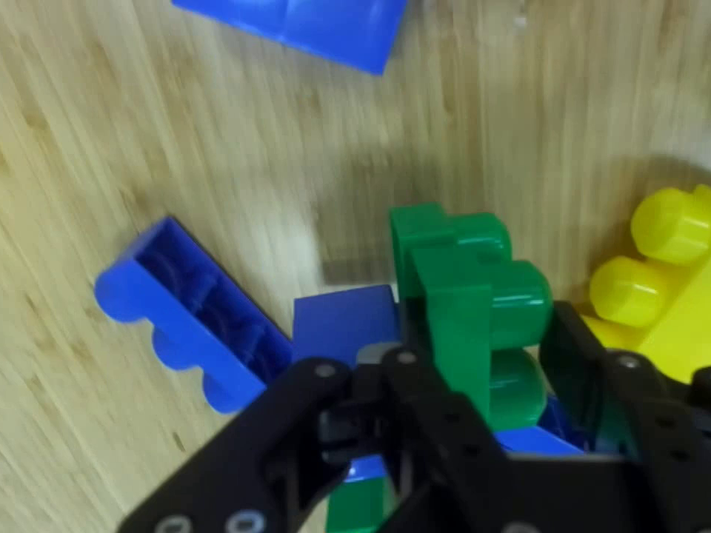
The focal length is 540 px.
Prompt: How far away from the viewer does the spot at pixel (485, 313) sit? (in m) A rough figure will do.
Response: approx. 0.15 meters

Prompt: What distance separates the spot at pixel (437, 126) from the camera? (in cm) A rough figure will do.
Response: approx. 20 centimeters

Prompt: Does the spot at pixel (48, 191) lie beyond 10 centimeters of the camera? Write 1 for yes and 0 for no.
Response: 1

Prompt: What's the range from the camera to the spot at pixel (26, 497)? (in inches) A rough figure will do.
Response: approx. 14 inches

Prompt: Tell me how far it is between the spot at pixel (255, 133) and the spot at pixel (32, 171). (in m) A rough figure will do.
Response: approx. 0.09 meters

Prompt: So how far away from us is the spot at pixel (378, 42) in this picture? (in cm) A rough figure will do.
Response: approx. 15 centimeters

